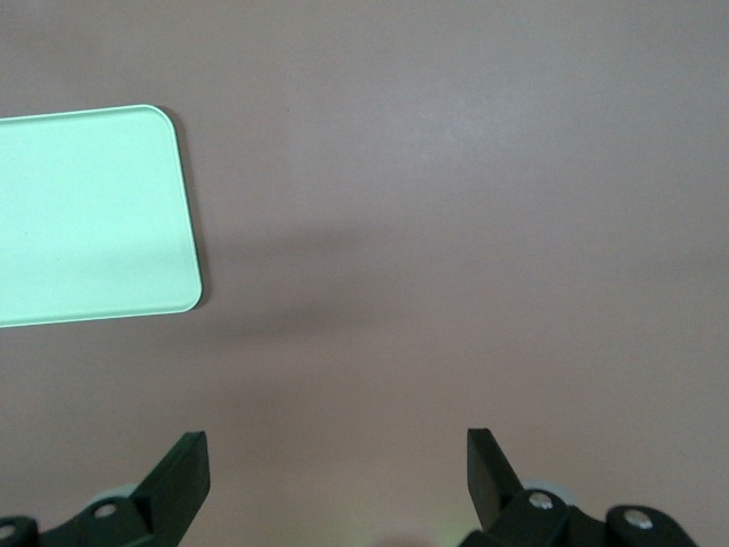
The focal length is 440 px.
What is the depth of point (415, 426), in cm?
63.3
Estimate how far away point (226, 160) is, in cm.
55.6
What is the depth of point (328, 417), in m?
0.633
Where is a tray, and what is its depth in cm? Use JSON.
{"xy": [97, 244], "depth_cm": 57.8}
